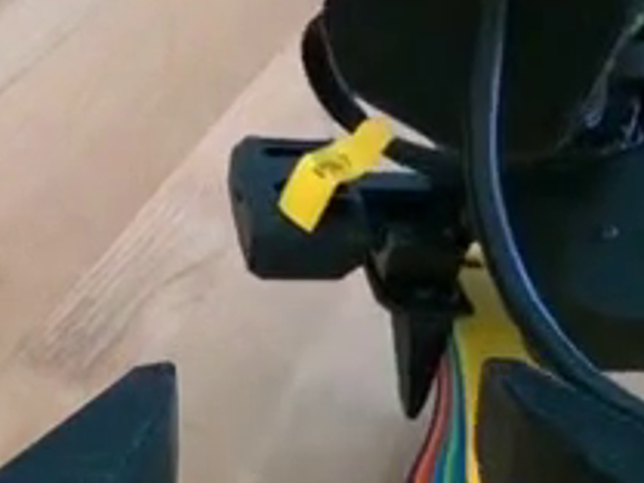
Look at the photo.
point (291, 223) to point (38, 278) straight line (cm): 15.9
distance point (297, 10) to point (586, 195) (cm): 33.9
point (291, 223) camera range (cm): 27.5
point (586, 195) camera distance (cm): 25.0
point-to-point distance point (13, 401)–point (522, 453) (cm): 29.2
camera-to-point (38, 278) distance (cm): 39.3
